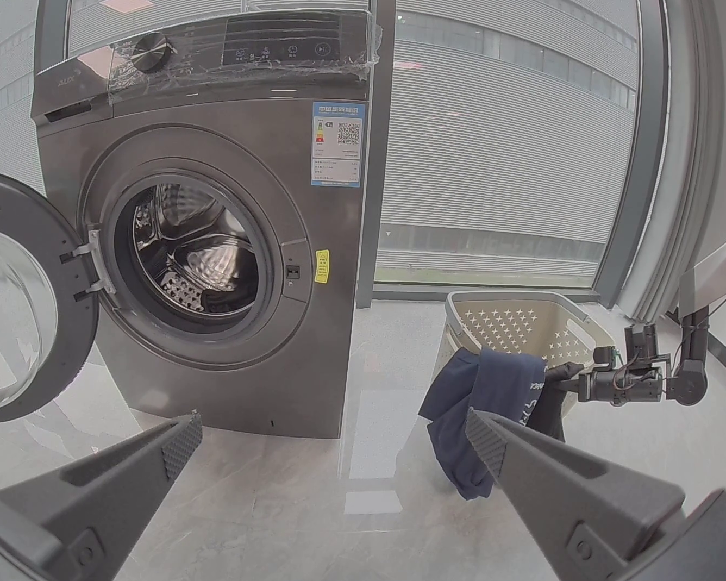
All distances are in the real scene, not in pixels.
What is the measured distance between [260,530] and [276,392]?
296 mm

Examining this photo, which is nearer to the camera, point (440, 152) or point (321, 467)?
point (321, 467)

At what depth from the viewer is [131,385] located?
543 millimetres

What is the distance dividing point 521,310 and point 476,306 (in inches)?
5.73

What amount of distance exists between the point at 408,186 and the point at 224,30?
96.2 centimetres

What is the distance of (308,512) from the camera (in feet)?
1.634

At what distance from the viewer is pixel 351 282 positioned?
43.9cm

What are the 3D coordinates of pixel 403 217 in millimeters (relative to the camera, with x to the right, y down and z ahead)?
(178, -312, 1198)

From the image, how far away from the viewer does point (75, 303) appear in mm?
351

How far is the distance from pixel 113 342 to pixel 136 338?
77 mm

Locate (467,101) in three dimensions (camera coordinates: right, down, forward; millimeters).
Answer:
(440, -751, 976)

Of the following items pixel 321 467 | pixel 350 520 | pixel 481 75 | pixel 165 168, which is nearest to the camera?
pixel 165 168

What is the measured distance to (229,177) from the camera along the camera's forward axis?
352 millimetres

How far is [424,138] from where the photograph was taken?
1.039 m

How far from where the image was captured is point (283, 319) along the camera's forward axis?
1.544 feet

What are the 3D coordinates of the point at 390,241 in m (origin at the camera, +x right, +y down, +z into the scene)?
(0.126, -0.218, 1.246)

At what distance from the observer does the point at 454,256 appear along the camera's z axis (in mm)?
1322

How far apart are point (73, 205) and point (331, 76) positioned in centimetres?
49.0

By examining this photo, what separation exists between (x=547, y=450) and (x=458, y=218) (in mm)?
1271

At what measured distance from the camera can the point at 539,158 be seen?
3.673 feet

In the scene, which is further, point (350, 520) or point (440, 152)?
point (440, 152)

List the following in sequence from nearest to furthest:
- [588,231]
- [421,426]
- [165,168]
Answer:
[165,168], [421,426], [588,231]

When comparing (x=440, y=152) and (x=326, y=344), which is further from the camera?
(x=440, y=152)
